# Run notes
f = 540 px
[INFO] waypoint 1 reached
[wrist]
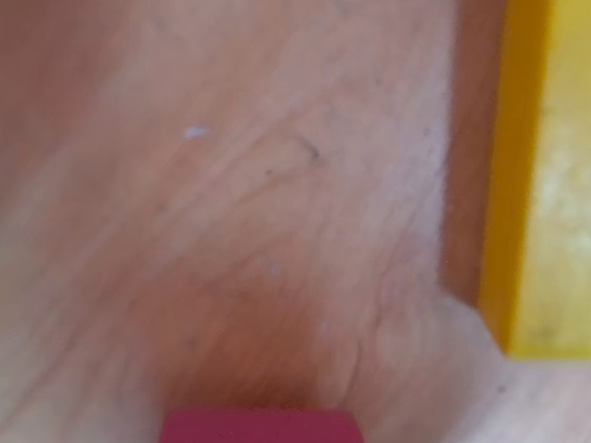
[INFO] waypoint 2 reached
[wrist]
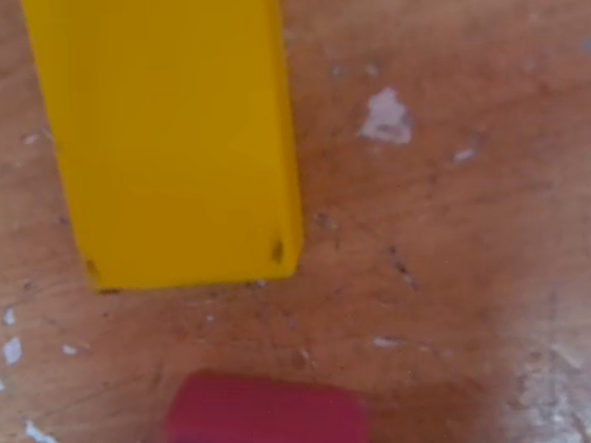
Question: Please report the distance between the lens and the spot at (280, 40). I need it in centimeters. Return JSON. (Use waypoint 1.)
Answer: {"value_cm": 8}

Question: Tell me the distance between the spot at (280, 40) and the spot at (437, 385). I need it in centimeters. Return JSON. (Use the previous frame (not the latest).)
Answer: {"value_cm": 6}

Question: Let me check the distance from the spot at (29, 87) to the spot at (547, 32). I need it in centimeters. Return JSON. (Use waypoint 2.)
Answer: {"value_cm": 7}

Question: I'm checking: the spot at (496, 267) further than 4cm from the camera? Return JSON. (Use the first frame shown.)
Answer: {"value": true}

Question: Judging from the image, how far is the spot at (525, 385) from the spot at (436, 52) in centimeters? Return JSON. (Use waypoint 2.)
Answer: {"value_cm": 5}

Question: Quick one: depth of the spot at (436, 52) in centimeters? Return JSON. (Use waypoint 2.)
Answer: {"value_cm": 7}

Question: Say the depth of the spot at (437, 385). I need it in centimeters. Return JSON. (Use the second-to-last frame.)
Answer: {"value_cm": 9}

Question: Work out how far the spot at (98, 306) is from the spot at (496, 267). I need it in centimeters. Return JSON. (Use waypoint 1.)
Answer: {"value_cm": 6}

